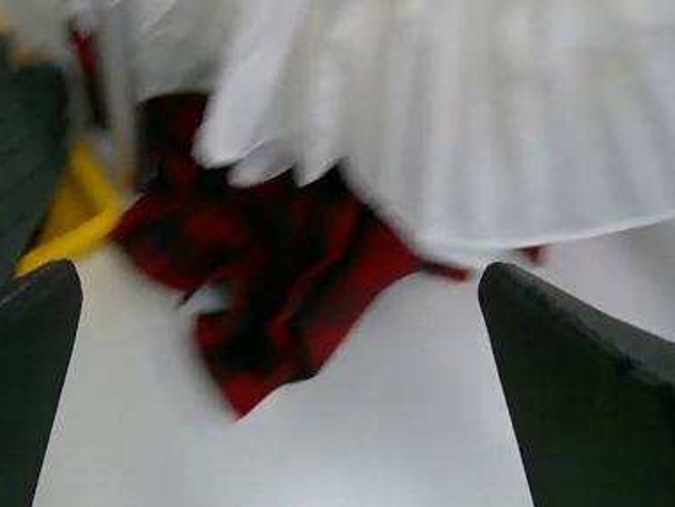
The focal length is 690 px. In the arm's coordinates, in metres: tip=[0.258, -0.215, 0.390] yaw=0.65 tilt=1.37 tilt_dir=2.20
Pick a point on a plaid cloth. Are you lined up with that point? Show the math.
Plaid cloth: at (302, 256)
Where the gripper would land if lowered vertically: (240, 478)
Error right in the picture ≈ 0.036 m
Error up in the picture ≈ 0.140 m
Picture right, in the arm's axes = (cos(yaw), sin(yaw)) = (cos(0.65), sin(0.65)) = (0.796, 0.605)
Picture up, in the arm's axes = (-sin(yaw), cos(yaw)) = (-0.605, 0.796)
Move = error right × picture right + error up × picture up = 0.036 × (0.796, 0.605) + 0.140 × (-0.605, 0.796) = (-0.056, 0.133) m
Goal = tip + move = (0.258, -0.215) + (-0.056, 0.133) = (0.202, -0.082) m
Length of the move = √((-0.056)² + 0.133²) = 0.144 m
Lined up (within 0.02 m)? 0.144 ≥ 0.02, so no
